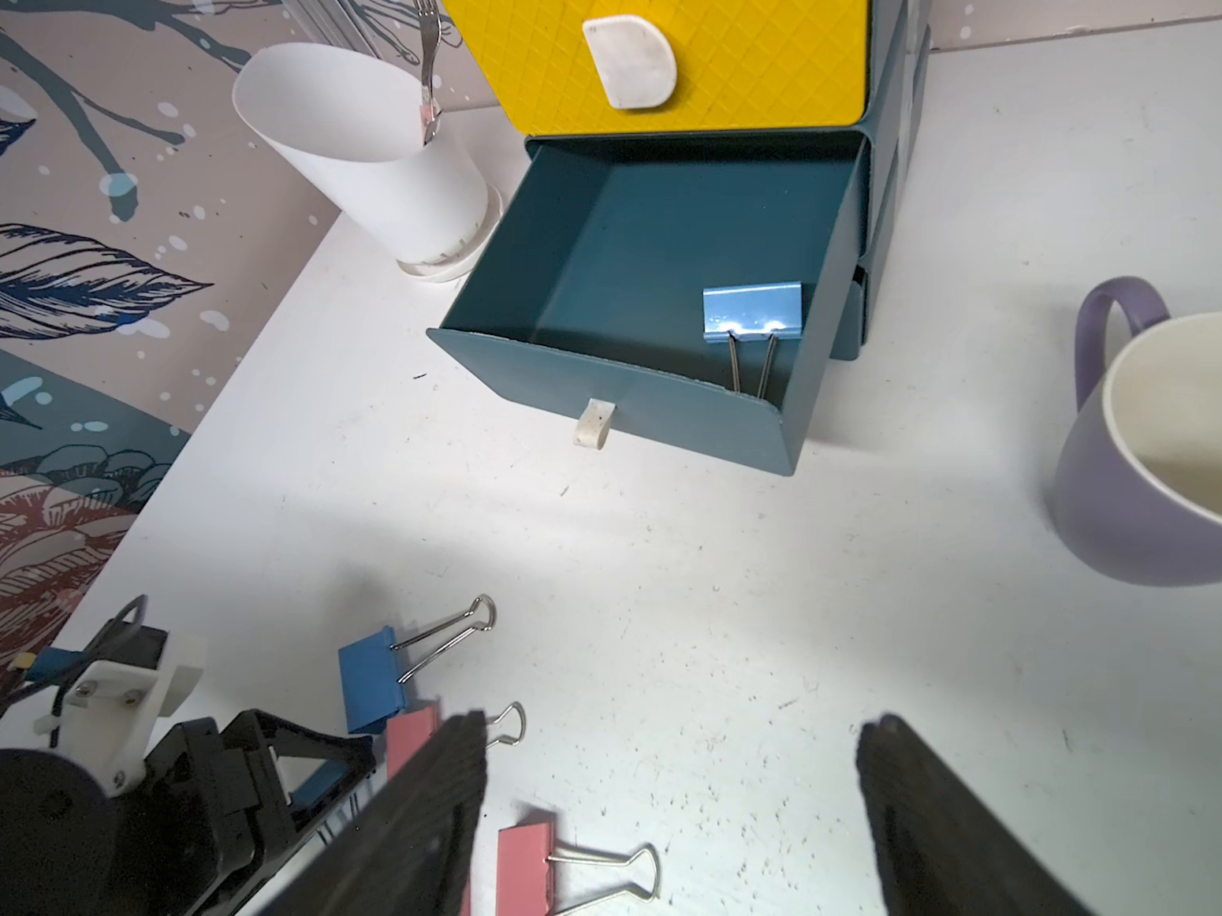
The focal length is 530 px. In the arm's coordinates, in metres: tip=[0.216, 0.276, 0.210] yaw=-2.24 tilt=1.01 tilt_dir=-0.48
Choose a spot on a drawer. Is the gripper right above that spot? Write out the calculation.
Drawer: pixel (778, 40)
Where the gripper would land: (783, 758)
Gap right in the image ≈ 0.038 m
Gap up in the image ≈ 0.218 m
Image right, in the arm's axes = (cos(yaw), sin(yaw)) = (cos(-2.24), sin(-2.24)) = (-0.620, -0.784)
Image up, in the arm's axes = (-sin(yaw), cos(yaw)) = (0.784, -0.620)
Move = gap right · image right + gap up · image up = 0.038 · (-0.620, -0.784) + 0.218 · (0.784, -0.620) = (0.147, -0.165) m
Goal = tip + move = (0.216, 0.276) + (0.147, -0.165) = (0.363, 0.111) m
Length of the move = √(0.147² + (-0.165)²) = 0.221 m
Lined up (within 0.02 m)? 0.221 ≥ 0.02, so no
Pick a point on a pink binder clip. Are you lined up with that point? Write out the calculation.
Pink binder clip: pixel (526, 845)
Where the gripper would land: (783, 758)
Gap right in the image ≈ -0.131 m
Gap up in the image ≈ -0.037 m
Image right, in the arm's axes = (cos(yaw), sin(yaw)) = (cos(-2.24), sin(-2.24)) = (-0.620, -0.784)
Image up, in the arm's axes = (-sin(yaw), cos(yaw)) = (0.784, -0.620)
Move = gap right · image right + gap up · image up = -0.131 · (-0.620, -0.784) + (-0.037) · (0.784, -0.620) = (0.052, 0.126) m
Goal = tip + move = (0.216, 0.276) + (0.052, 0.126) = (0.268, 0.402) m
Length of the move = √(0.052² + 0.126²) = 0.136 m
Lined up (within 0.02 m)? 0.136 ≥ 0.02, so no
